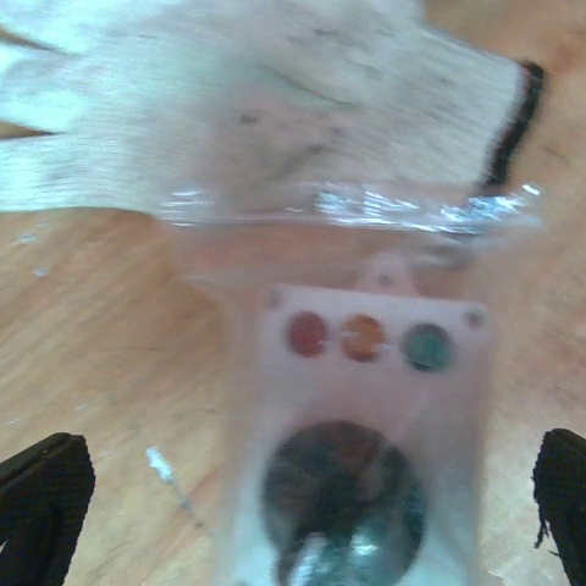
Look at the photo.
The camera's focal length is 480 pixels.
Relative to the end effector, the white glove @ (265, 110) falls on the left.
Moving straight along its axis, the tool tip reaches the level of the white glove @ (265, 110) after 9.3 cm.
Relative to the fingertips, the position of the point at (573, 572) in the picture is lower.
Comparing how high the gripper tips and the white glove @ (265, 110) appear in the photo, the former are lower.
